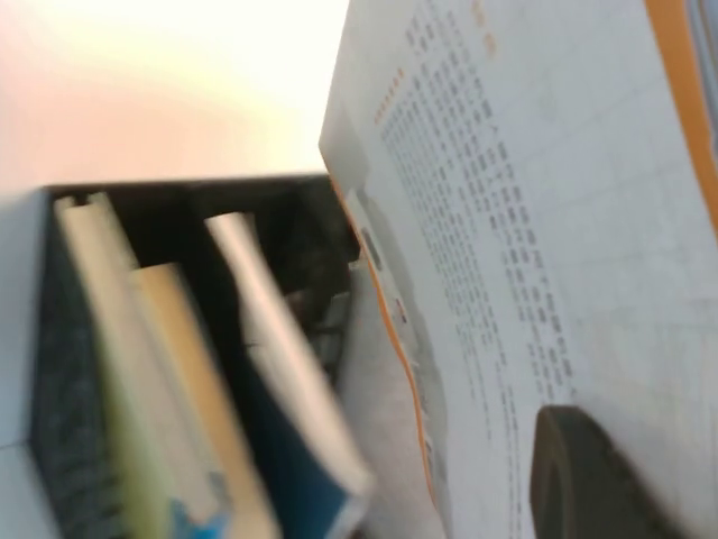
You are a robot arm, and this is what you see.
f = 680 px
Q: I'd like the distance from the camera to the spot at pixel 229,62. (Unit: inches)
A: Around 15.9 in.
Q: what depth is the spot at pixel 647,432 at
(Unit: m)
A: I'd estimate 0.095 m.
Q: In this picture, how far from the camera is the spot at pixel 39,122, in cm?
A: 36.2 cm.
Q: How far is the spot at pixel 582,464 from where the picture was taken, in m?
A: It's about 0.088 m away.
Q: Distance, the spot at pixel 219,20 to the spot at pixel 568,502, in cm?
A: ~36.2 cm
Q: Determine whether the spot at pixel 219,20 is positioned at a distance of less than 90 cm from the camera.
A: yes
